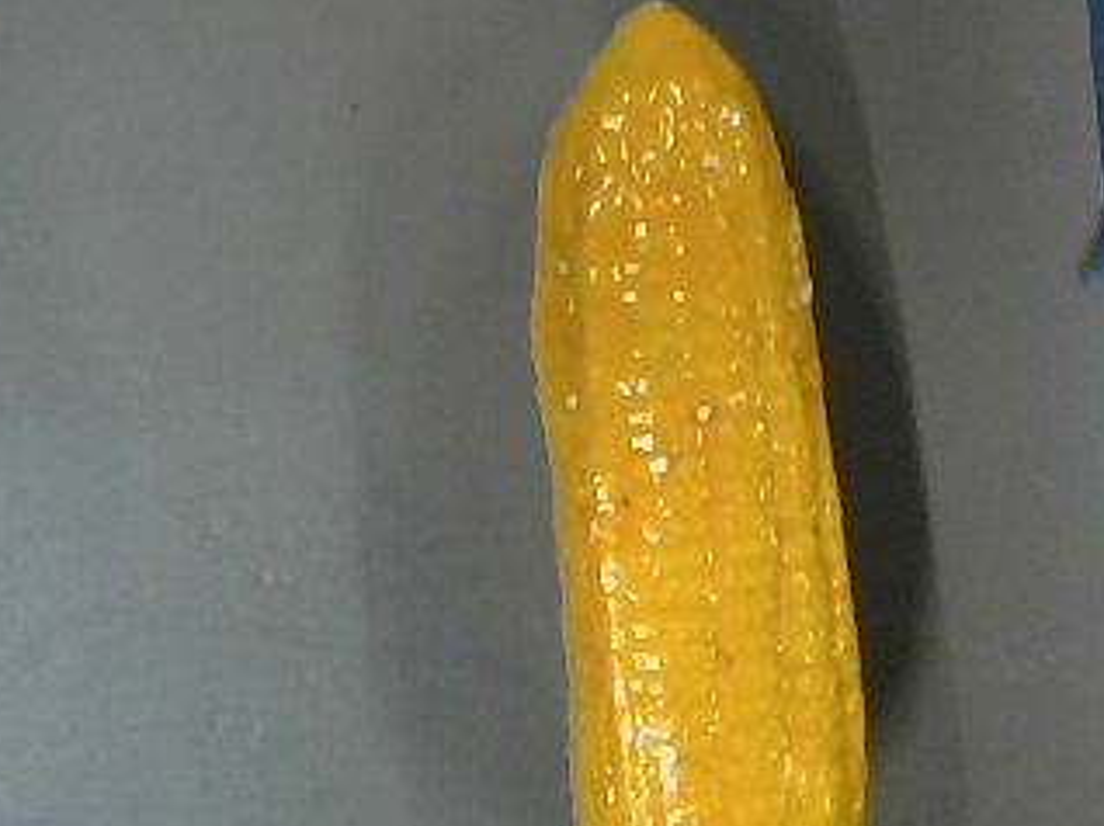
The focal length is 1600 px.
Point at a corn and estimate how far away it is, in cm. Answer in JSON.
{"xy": [716, 768], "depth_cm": 22.0}
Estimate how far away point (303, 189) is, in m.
0.245
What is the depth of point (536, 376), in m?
0.228
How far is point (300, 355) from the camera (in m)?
0.249
